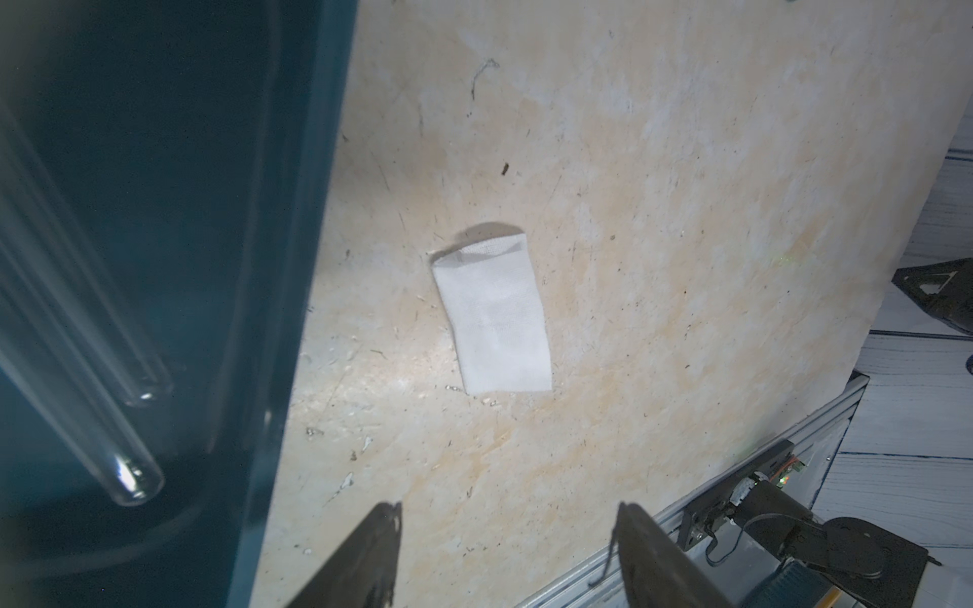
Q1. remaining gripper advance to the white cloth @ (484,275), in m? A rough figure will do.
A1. ~0.09 m

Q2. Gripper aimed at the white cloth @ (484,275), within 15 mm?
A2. no

